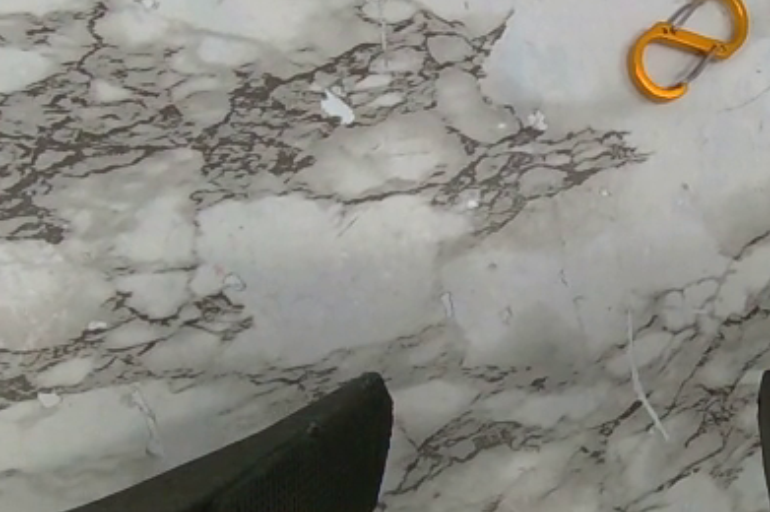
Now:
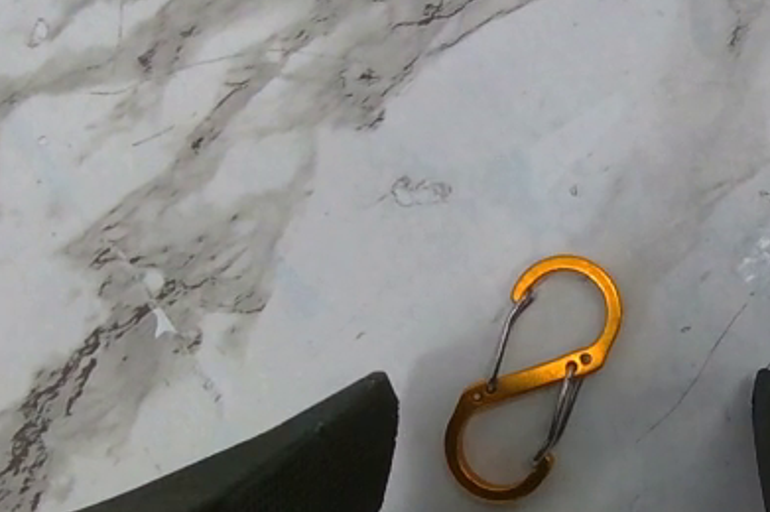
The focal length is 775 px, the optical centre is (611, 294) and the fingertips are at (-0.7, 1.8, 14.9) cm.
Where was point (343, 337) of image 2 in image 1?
out of view
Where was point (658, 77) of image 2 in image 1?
out of view
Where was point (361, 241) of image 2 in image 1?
out of view
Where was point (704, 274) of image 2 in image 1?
out of view
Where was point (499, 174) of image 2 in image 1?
out of view
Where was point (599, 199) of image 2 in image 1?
out of view
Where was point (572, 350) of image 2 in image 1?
[715, 39]
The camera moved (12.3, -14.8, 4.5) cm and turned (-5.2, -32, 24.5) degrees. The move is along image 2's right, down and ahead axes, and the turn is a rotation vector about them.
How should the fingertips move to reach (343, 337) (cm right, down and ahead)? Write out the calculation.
Same point in image 1: out of view, so can't triangulate
Depth: about 15.9 cm
Right of the camera = (x - centre x) * depth / focal length = (343 - 611) * 15.9 / 775 = -5.5 cm
Down from the camera = (y - centre y) * depth / focal length = (337 - 294) * 15.9 / 775 = 0.9 cm
From the fingertips = (right, down, depth) - fingertips = (-5.5, 0.9, 15.9) - (-0.7, 1.8, 14.9) = (-4.8, -0.9, 1.0) cm
If I closed now, would that point be between the fingertips? maybe
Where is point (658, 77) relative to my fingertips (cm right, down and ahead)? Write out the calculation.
Same point in image 1: out of view, so can't triangulate
Depth: about 15.8 cm
Right of the camera = (x - centre x) * depth / focal length = (658 - 611) * 15.8 / 775 = 1.0 cm
Down from the camera = (y - centre y) * depth / focal length = (77 - 294) * 15.8 / 775 = -4.4 cm
From the fingertips = (right, down, depth) - fingertips = (1.0, -4.4, 15.8) - (-0.7, 1.8, 14.9) = (1.7, -6.2, 0.9) cm
If I closed now, would that point be between the fingertips? no
